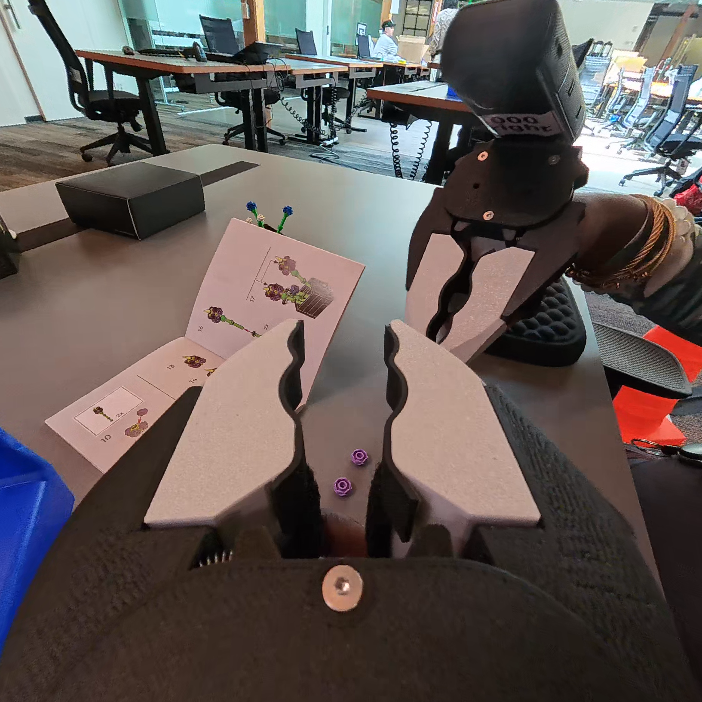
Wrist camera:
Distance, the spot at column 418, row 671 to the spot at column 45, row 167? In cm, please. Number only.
387.1

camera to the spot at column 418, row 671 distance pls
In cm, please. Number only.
4.2

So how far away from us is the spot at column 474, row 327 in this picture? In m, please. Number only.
0.194

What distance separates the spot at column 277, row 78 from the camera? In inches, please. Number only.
102.3

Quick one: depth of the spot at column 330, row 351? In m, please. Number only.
0.281

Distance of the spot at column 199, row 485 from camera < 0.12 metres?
yes

